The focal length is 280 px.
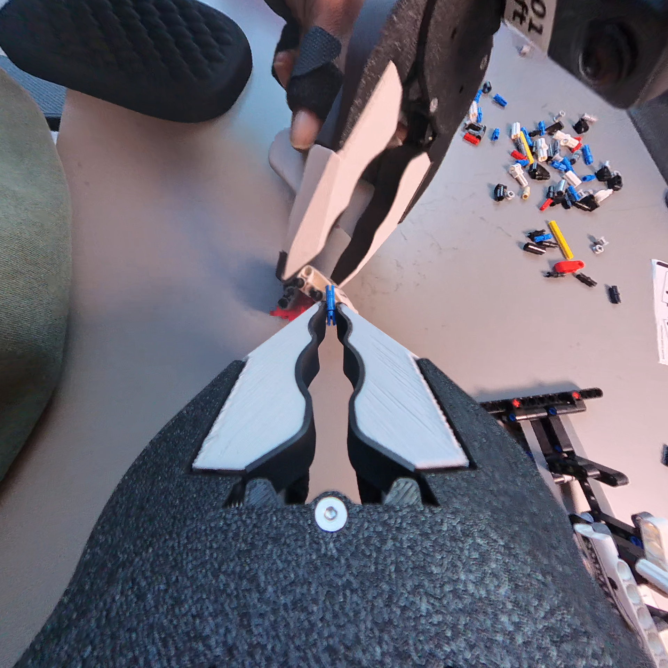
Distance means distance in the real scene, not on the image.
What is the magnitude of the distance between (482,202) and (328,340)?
19.8cm

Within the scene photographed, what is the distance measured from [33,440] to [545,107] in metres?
0.532

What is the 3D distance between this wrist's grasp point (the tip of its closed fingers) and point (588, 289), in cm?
24.2

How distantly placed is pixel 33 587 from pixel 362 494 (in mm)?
167

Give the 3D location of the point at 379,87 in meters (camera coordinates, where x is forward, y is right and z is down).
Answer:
(0.115, 0.019, -0.101)

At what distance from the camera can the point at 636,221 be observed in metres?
0.281

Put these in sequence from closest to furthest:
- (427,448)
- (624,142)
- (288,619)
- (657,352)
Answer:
(288,619) < (427,448) < (657,352) < (624,142)

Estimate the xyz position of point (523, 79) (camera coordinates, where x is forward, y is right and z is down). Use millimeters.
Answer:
(323, 219, -293)

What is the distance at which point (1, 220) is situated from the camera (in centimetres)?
13.2

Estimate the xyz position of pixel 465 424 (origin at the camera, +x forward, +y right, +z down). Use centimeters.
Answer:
(7.3, 3.4, 2.4)

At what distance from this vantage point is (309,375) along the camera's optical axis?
10.4 cm

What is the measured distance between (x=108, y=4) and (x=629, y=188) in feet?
1.675

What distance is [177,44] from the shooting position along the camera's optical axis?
0.227 m

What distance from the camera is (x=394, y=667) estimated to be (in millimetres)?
36

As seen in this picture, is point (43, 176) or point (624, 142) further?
point (624, 142)

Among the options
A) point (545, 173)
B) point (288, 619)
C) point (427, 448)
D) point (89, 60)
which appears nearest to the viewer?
point (288, 619)

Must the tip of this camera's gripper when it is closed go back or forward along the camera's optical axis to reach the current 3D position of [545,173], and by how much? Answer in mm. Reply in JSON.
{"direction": "forward", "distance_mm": 122}

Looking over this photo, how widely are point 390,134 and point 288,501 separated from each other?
20.1cm

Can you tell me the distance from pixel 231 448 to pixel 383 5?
0.156 meters

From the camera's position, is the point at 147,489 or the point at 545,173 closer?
the point at 147,489

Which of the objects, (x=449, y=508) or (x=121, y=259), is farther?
(x=121, y=259)

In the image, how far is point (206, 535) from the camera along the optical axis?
49 mm

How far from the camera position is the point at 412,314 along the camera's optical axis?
0.212 meters

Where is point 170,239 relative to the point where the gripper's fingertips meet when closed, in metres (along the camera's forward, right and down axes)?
(0.046, -0.116, -0.053)

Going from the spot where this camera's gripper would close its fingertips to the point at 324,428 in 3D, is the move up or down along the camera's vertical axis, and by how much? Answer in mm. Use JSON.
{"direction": "down", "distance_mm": 74}

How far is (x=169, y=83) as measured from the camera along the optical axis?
0.711 feet

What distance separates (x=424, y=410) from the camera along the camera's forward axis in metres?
0.078
